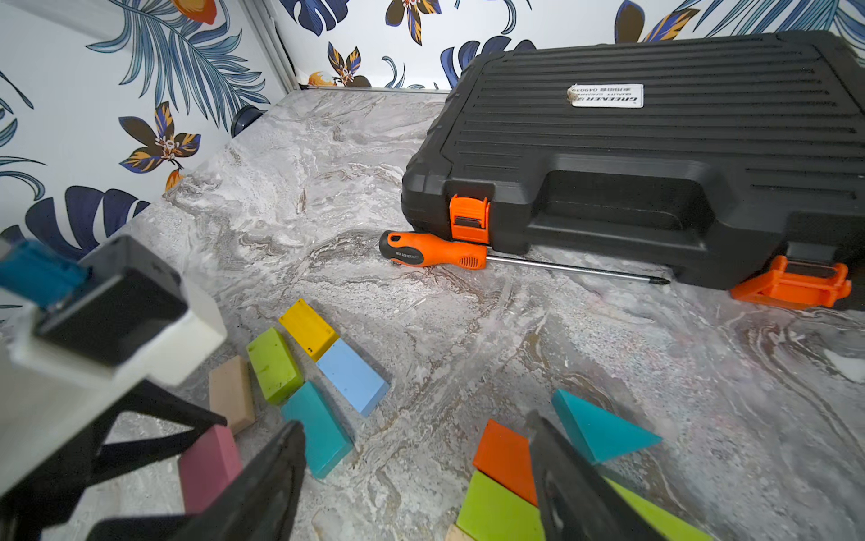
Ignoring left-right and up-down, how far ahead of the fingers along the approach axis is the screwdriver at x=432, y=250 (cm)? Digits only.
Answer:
20.6
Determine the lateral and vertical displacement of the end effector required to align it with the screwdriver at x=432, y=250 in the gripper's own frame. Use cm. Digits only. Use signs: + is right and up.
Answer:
(1.1, -3.2)
